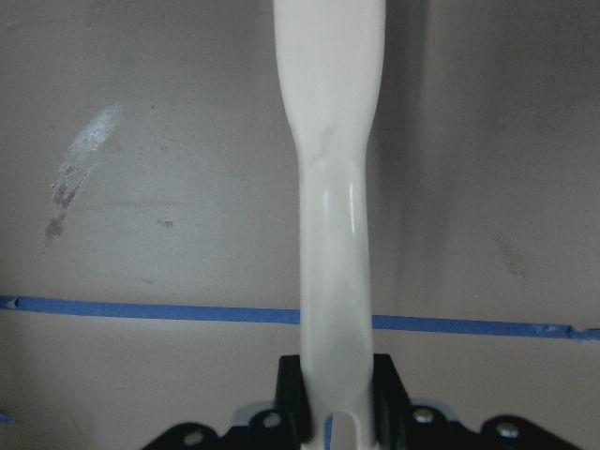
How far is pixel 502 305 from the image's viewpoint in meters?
0.270

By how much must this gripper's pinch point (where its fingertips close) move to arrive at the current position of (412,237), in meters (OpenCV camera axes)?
(0.055, -0.050, 0.100)

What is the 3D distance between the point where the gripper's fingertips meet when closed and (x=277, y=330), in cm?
12.0

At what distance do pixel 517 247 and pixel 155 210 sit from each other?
218mm

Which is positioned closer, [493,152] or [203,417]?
[493,152]

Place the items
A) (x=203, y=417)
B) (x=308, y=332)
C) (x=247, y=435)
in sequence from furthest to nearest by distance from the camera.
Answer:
(x=203, y=417), (x=308, y=332), (x=247, y=435)

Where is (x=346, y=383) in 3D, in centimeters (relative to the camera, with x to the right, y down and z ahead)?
(1.4, 5.1, 13.9)

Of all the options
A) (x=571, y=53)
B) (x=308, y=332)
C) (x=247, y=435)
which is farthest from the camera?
(x=571, y=53)

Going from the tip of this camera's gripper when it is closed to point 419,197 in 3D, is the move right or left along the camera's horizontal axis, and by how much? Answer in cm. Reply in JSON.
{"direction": "right", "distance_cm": 5.7}

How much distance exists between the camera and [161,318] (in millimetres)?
275

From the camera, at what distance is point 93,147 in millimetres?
250

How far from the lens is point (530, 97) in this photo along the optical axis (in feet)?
0.789

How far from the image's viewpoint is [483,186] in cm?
25.2

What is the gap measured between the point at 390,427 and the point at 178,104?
197 millimetres

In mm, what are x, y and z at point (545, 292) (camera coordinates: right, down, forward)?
(150, 41, 268)

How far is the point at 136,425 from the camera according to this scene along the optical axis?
295 mm

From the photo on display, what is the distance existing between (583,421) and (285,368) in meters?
0.255

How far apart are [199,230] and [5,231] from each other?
118 mm

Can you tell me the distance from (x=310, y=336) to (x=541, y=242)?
18.6cm

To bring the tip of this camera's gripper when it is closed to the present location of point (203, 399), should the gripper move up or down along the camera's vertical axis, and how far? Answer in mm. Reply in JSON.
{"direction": "down", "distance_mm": 58}

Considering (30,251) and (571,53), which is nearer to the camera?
(571,53)

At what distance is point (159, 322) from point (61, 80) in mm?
153

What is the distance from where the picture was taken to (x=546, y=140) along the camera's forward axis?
0.807 feet

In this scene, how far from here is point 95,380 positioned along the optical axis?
11.29 inches

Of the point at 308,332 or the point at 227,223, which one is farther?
the point at 227,223

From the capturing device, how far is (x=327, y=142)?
146mm

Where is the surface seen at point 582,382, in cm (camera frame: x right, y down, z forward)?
(18.3, 10.2, 28.2)
